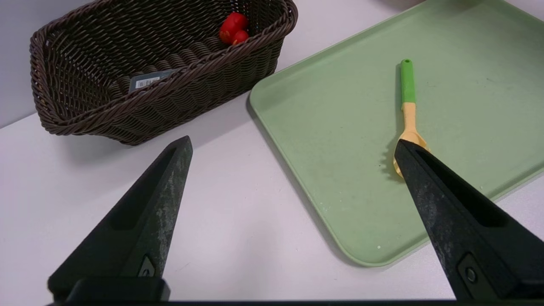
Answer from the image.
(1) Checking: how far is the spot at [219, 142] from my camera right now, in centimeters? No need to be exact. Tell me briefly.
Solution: The distance from the camera to the spot at [219, 142] is 35 centimeters.
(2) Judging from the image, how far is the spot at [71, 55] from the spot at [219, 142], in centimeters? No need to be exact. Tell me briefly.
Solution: From the spot at [71, 55] to the spot at [219, 142] it is 24 centimeters.
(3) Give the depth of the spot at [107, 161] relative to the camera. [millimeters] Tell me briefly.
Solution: The spot at [107, 161] sits 363 millimeters from the camera.
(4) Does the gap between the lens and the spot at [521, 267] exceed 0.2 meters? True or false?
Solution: false
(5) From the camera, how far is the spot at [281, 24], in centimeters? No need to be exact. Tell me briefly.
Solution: In this image, the depth of the spot at [281, 24] is roughly 29 centimeters.
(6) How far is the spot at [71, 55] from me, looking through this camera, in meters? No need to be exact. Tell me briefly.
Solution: The z-distance from the camera to the spot at [71, 55] is 0.37 meters.
